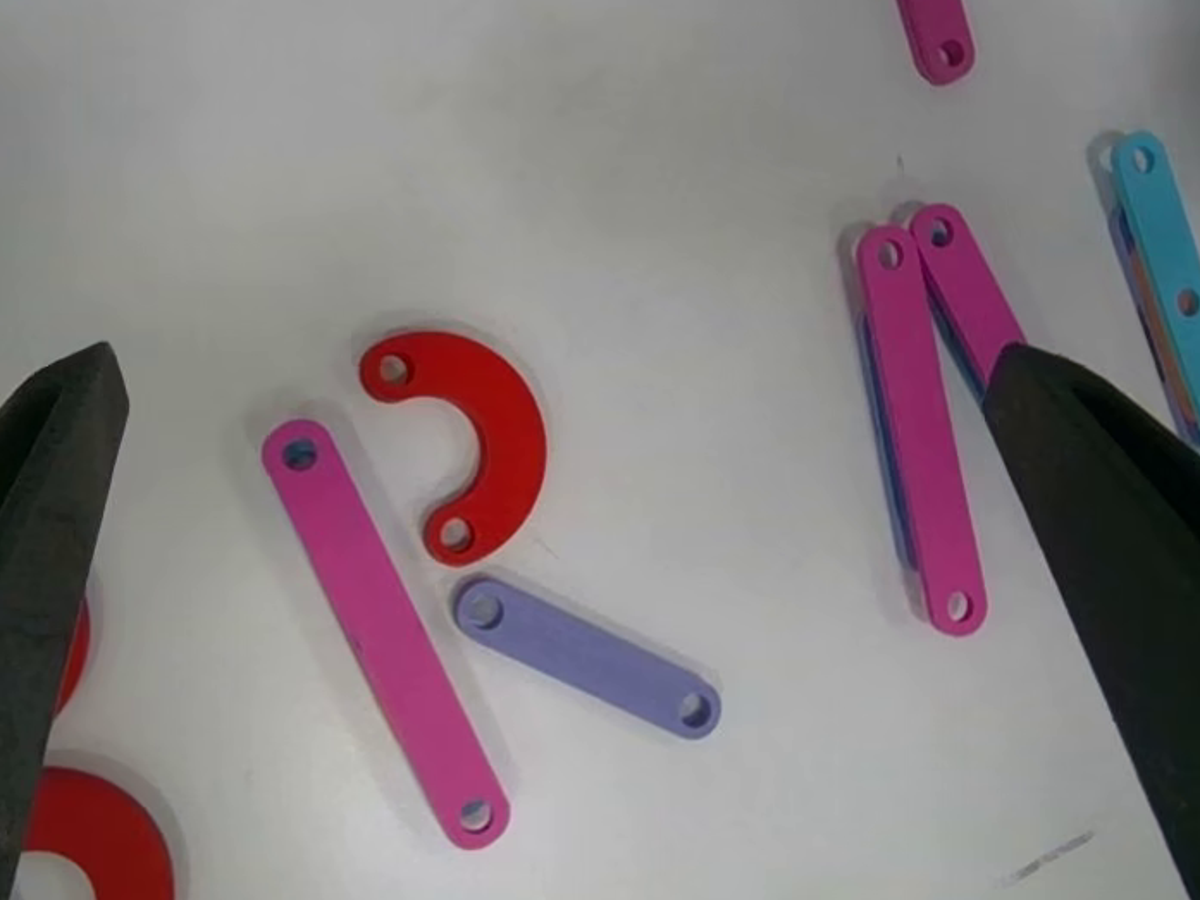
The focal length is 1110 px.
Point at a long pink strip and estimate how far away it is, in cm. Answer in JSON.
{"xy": [890, 274], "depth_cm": 34.5}
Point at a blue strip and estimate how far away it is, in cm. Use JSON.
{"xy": [1150, 205], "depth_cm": 36.9}
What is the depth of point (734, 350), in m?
0.345
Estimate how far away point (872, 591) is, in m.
0.351
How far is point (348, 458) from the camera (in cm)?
31.8
